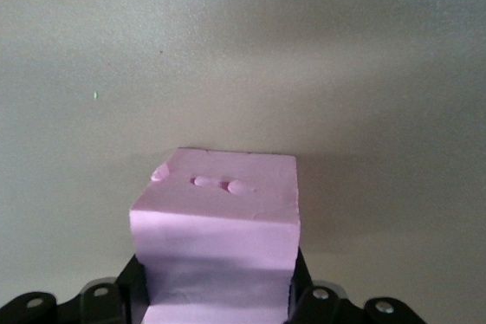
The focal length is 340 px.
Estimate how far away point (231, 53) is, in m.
0.156
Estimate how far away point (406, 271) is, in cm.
18.7
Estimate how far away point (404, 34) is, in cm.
14.5
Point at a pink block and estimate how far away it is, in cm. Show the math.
Pixel: (216, 218)
Edges: (133, 238), (297, 250)
Apparent span = sqrt((297 - 133)**2 + (250 - 238)**2) = 164 px
Real span ~ 6.2 cm
Depth = focal length * real span / apparent span = 340 * 6.2 / 164 = 12.9 cm
